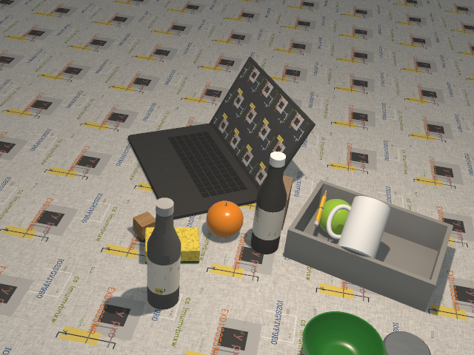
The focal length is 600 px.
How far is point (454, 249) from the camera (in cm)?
131.7
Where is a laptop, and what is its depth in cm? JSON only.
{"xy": [224, 146], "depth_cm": 154.8}
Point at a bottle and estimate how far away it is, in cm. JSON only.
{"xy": [164, 259], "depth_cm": 103.3}
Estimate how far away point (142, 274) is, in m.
1.178
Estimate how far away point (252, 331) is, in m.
1.087
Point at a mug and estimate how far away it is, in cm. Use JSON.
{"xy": [361, 225], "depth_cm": 117.5}
